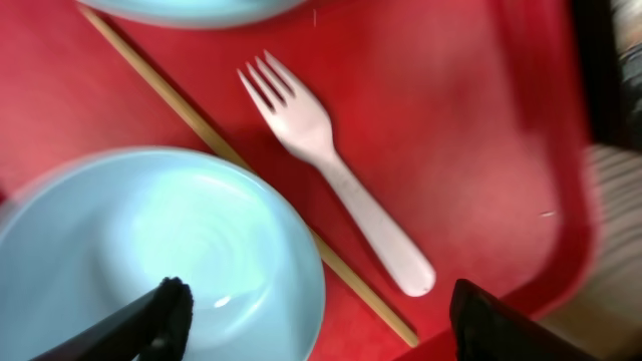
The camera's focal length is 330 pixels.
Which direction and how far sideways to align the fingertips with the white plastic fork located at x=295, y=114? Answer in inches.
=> That's 0.5 in left.
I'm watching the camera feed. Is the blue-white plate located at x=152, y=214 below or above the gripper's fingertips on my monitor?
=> In the image, the blue-white plate located at x=152, y=214 is above the gripper's fingertips.
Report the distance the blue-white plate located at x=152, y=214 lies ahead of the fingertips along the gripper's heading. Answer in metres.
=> Looks like 0.063 m.
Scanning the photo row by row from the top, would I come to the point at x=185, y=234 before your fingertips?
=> Yep.
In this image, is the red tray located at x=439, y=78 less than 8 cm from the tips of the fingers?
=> nope
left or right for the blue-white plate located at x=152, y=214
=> Left, as far as I can tell.
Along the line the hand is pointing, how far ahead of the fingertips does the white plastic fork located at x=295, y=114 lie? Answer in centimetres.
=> 8.3 cm from the fingertips.
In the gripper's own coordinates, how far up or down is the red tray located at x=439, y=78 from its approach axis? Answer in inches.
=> You'd move 1.7 in up.
